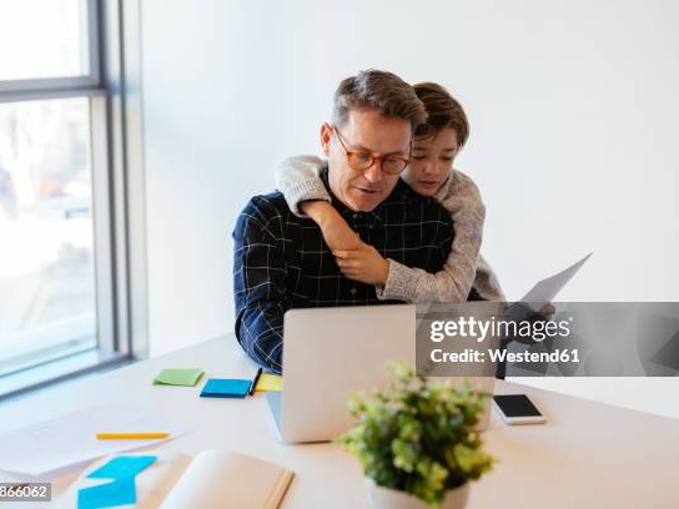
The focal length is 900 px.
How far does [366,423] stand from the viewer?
3.63 feet

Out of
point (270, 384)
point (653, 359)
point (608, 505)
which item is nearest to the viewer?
point (608, 505)

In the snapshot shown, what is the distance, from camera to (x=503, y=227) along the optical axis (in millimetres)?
2914

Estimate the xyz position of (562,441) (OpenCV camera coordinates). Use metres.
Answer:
(0.41, 0.34, 1.64)

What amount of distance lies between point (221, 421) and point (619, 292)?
153 cm

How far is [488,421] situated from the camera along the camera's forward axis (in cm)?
168

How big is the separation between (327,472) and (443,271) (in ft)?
2.51

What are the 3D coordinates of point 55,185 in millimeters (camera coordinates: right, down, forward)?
(-1101, -269, 3507)

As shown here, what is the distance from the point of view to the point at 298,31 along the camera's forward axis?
3197 millimetres

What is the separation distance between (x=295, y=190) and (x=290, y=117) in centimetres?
125

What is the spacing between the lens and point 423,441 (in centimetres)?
108

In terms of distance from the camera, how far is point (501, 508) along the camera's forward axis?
1.38 m

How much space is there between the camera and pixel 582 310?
2.81 metres

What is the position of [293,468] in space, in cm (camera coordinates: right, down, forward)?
(-8, 35, 149)

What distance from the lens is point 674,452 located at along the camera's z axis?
161cm

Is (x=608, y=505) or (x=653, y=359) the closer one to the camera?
(x=608, y=505)

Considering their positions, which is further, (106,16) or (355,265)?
(106,16)

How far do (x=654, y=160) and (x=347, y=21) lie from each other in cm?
113

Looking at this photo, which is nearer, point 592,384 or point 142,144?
point 592,384

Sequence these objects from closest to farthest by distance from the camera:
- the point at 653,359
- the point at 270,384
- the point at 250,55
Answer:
1. the point at 270,384
2. the point at 653,359
3. the point at 250,55

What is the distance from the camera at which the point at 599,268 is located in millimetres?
2769

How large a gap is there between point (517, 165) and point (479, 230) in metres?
0.70

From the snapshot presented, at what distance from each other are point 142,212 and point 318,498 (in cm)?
243
